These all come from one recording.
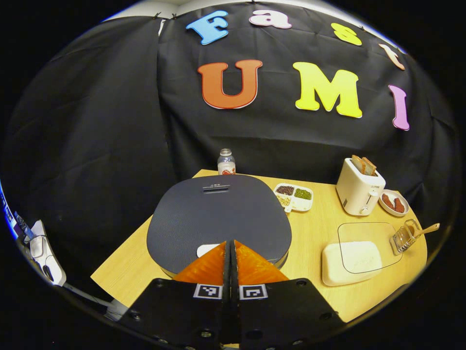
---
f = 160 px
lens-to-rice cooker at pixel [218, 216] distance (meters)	0.215
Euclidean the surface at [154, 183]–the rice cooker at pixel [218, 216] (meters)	0.740
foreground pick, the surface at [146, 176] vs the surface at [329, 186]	surface at [329, 186]
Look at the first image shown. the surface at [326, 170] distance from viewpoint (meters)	0.655
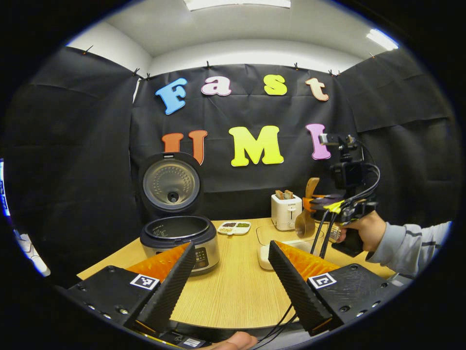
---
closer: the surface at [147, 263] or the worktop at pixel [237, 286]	surface at [147, 263]
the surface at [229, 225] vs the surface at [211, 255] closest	surface at [211, 255]
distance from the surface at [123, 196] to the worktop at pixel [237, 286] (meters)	0.915
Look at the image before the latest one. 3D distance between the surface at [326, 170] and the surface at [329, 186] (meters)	0.100
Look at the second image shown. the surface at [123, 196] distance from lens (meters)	0.820
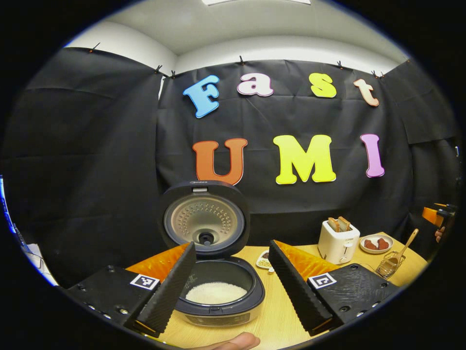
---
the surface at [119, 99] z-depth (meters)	0.598
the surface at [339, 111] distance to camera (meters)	0.677
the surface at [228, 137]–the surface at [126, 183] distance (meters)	0.624
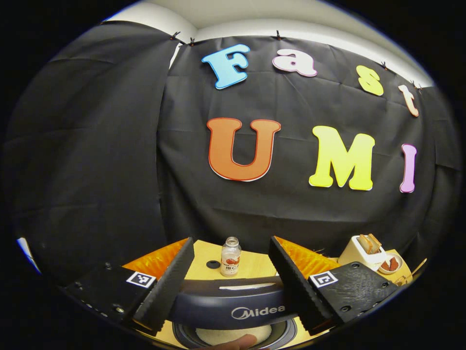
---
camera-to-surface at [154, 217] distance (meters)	0.694
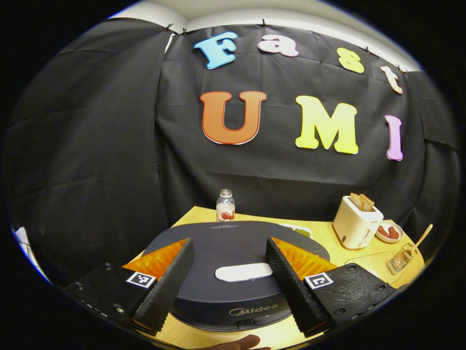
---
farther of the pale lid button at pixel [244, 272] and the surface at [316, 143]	surface at [316, 143]
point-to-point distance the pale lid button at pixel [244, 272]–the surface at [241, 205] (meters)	0.617
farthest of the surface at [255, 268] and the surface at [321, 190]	surface at [321, 190]
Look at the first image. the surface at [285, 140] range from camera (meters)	0.649
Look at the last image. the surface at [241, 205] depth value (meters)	0.722
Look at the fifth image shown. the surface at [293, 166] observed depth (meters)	0.639
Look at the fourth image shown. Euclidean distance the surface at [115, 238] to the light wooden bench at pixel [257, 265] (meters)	0.653
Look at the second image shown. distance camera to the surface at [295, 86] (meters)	0.929
